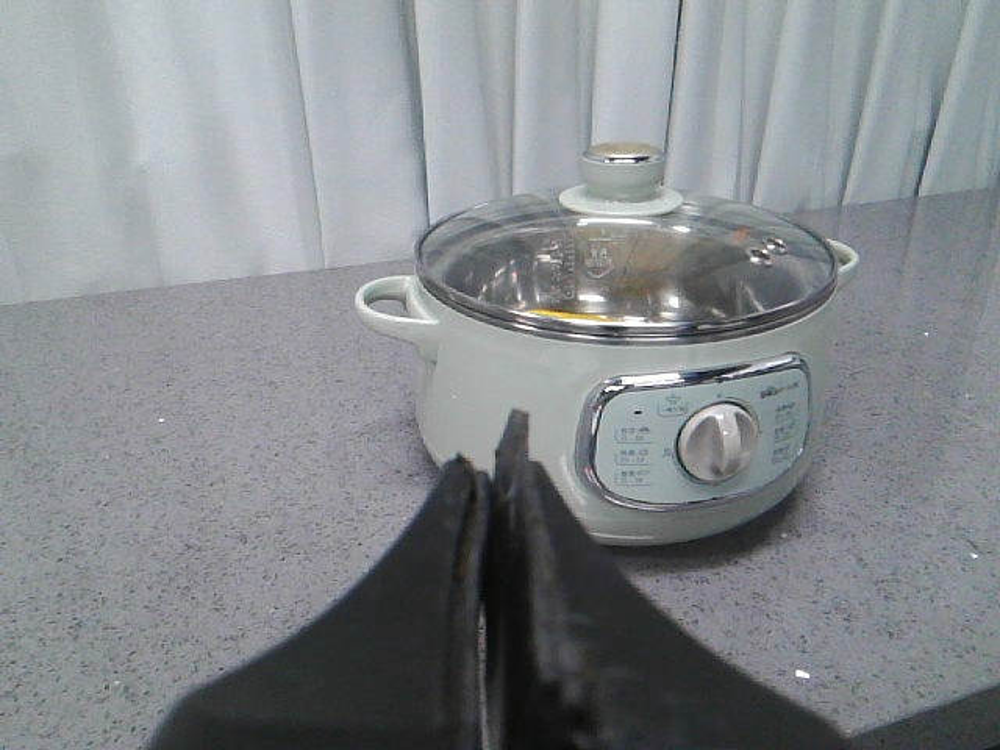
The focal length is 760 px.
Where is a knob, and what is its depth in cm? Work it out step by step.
Pixel: (716, 441)
Edges: (680, 461), (755, 423)
Size in pixels = √((755 - 680)² + (461 - 423)²) = 84 px
Real size ≈ 4.1 cm
Distance = focal length × real size / size in pixels = 760 × 4.1 / 84 = 37.1 cm
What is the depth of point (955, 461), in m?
0.49
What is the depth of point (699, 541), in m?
0.42
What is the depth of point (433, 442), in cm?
44.7
